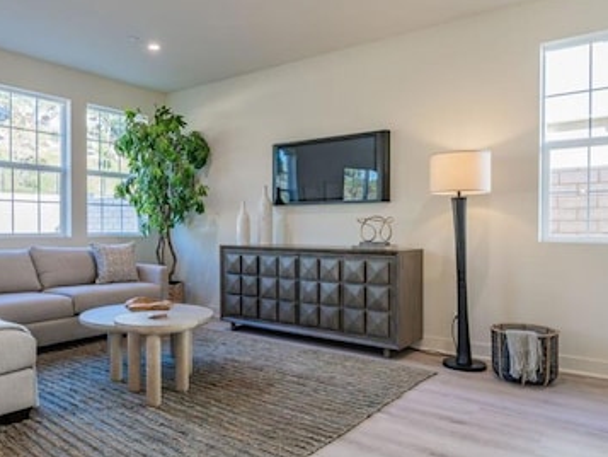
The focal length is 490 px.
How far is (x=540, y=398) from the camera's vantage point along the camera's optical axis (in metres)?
3.22

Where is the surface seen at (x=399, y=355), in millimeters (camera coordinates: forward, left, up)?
(4103, -746, -1034)

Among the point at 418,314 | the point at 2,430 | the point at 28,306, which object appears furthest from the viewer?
the point at 418,314

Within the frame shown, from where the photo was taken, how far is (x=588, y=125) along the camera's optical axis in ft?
12.6

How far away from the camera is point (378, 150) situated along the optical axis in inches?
177

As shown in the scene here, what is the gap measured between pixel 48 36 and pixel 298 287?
3.10 meters

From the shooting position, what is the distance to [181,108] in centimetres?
588

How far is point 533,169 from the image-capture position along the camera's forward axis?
3905mm

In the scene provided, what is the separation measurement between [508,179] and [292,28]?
6.91ft

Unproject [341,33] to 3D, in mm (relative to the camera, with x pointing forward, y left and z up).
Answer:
(4329, -293, 1673)

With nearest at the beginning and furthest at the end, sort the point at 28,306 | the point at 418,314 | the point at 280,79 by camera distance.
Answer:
the point at 28,306, the point at 418,314, the point at 280,79

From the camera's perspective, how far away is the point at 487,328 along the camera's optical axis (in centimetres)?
407

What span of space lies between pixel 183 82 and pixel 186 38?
137 cm

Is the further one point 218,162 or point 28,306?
point 218,162

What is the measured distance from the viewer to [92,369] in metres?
3.29

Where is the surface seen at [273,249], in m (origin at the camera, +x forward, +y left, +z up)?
(4.49, 0.30, -0.20)

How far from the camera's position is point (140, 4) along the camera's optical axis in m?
3.53

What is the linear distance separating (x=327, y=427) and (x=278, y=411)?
0.31 meters

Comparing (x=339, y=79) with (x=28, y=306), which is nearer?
(x=28, y=306)

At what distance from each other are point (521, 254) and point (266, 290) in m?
2.09

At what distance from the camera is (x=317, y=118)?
192 inches

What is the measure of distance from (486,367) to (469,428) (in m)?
1.23

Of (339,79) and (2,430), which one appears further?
(339,79)
